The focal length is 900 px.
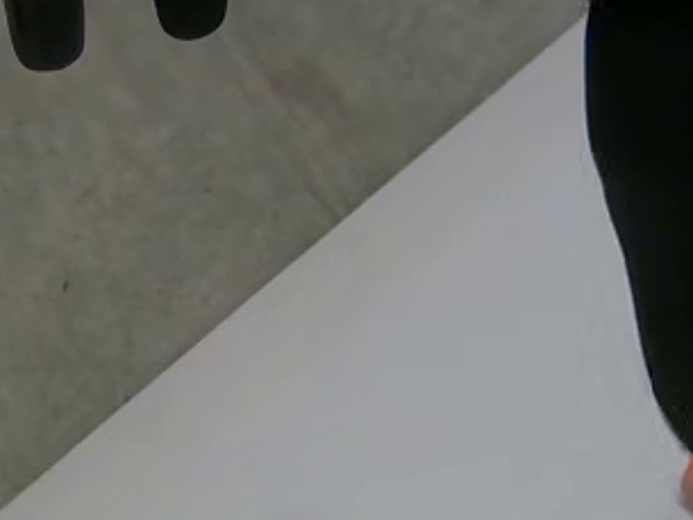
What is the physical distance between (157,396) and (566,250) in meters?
0.32

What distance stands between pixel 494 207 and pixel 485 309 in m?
0.12

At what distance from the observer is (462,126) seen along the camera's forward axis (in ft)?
2.46

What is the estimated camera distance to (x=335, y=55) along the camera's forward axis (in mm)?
723

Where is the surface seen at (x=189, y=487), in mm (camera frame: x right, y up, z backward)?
(-86, -126, -479)

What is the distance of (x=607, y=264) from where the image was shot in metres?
0.43

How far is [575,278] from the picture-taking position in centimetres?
43.7

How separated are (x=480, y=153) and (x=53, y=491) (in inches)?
15.20

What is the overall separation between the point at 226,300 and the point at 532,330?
1.087 ft

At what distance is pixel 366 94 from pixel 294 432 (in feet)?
1.16

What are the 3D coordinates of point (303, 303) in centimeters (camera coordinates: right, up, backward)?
(-3.1, -3.0, -62.1)

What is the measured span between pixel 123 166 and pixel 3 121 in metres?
0.09

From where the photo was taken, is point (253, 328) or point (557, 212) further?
point (253, 328)

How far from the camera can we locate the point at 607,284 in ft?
1.37

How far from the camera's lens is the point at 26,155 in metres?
0.63

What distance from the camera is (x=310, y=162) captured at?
721mm

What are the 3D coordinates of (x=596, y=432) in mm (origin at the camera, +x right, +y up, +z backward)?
(91, -64, -336)

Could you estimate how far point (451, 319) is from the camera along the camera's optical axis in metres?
0.47

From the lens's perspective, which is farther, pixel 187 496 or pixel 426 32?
pixel 426 32

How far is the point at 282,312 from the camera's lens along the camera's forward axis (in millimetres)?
633

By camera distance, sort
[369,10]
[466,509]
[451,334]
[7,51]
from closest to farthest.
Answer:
[466,509] → [451,334] → [7,51] → [369,10]

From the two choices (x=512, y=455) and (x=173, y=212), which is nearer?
(x=512, y=455)

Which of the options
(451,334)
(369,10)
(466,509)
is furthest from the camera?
(369,10)
